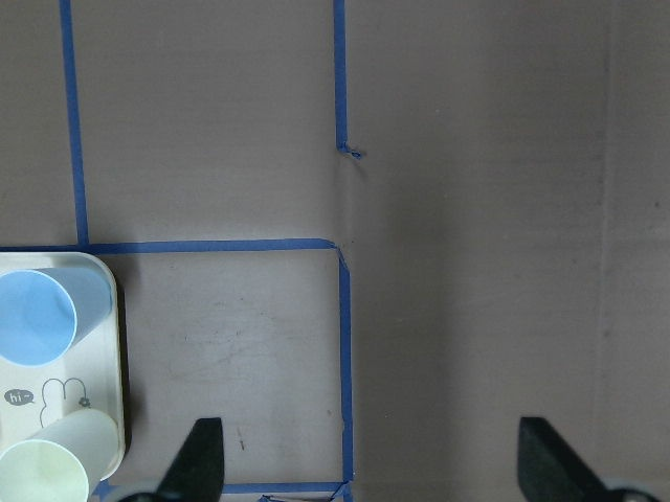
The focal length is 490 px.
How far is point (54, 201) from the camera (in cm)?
44.4
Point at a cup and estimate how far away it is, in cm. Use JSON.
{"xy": [52, 307], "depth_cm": 44.6}
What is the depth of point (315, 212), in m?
0.444
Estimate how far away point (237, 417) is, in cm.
46.7
